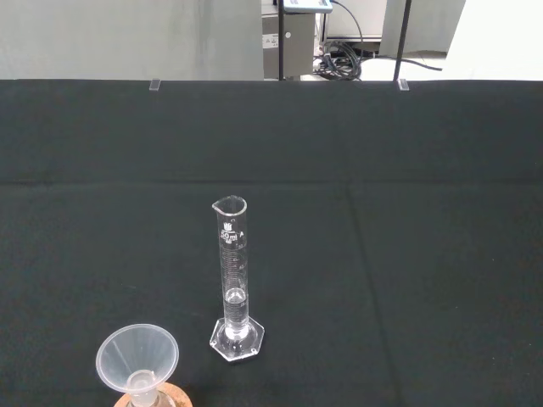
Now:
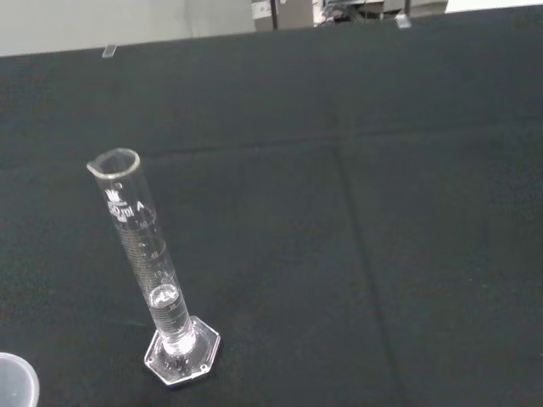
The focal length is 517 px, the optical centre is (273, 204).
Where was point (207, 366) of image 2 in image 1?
[256, 350]
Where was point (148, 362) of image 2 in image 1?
[212, 343]
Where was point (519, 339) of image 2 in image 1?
[479, 347]
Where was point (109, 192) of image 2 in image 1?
[225, 224]
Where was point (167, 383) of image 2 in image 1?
[228, 360]
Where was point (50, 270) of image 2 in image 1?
[128, 269]
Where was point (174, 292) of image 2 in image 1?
[243, 294]
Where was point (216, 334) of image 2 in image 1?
[262, 328]
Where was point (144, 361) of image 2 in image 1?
[210, 343]
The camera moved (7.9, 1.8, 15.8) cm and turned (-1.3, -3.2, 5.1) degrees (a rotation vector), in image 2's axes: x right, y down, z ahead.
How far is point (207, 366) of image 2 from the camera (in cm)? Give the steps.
Same point in image 1: (256, 350)
Lens distortion: small
Without the rotation = (256, 350) rotated by (1.3, 3.2, -5.1) degrees = (297, 337)
Parallax in x = 297 - 207 = 90 px
Pixels from centre = 297 - 273 = 24 px
Depth = (focal length · move right - pixels from centre · move ahead) / parallax = (517 · 7.9 - 24 · 15.8) / 90 = (4084.3 - 379.2) / 90 = 3705.1 / 90 = 41.2 cm
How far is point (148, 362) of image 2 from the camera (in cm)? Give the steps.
Same point in image 1: (212, 343)
Lens distortion: small
Without the rotation = (212, 343) rotated by (1.3, 3.2, -5.1) degrees = (253, 333)
Parallax in x = 253 - 148 = 105 px
Pixels from centre = 253 - 273 = -20 px
Depth = (focal length · move right - pixels from centre · move ahead) / parallax = (517 · 7.9 - (-20) · 15.8) / 105 = (4084.3 - (-316)) / 105 = 4400.3 / 105 = 41.9 cm
